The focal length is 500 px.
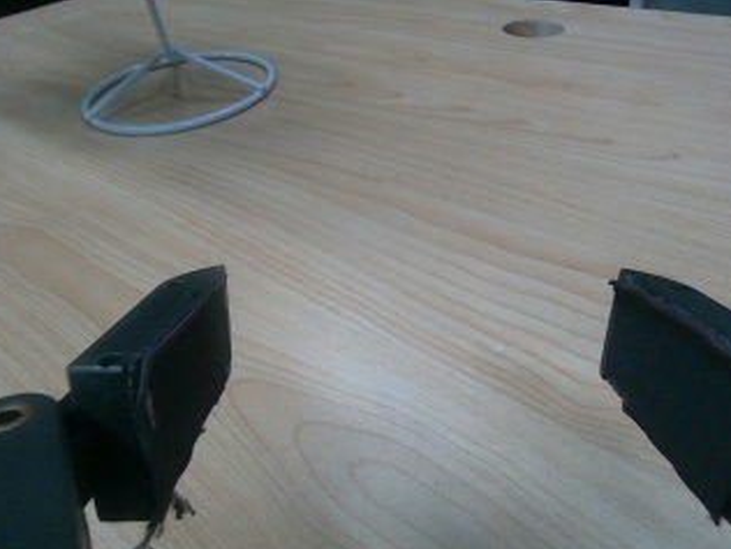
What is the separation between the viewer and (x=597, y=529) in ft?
0.42

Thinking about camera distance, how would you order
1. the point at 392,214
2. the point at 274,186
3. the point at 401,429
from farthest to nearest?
the point at 274,186
the point at 392,214
the point at 401,429

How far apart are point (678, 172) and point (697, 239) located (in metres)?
0.05

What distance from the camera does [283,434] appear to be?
154 mm

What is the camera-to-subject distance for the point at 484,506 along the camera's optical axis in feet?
0.44

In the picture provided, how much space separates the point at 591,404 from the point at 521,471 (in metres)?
0.03

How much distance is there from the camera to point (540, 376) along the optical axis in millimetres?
163

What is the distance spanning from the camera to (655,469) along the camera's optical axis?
0.14 m

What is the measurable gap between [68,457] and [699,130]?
12.71 inches

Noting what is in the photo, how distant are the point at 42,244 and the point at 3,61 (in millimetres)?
330

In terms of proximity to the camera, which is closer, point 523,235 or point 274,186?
point 523,235

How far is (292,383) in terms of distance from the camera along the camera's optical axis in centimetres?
16.8

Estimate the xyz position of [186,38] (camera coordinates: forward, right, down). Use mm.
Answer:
(467, -167, -220)

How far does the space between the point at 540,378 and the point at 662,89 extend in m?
0.25

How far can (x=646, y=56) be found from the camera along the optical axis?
0.35 meters

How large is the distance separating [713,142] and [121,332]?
0.987 feet

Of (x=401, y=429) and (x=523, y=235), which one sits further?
(x=523, y=235)

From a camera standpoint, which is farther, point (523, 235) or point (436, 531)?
point (523, 235)

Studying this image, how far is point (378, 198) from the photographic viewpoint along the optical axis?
0.808 feet

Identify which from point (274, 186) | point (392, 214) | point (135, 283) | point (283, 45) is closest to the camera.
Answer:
point (135, 283)

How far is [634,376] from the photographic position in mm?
88

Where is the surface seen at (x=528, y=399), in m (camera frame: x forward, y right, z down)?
(0.157, 0.051, 0.039)

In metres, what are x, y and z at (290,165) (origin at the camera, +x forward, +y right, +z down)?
(0.276, -0.041, -0.060)
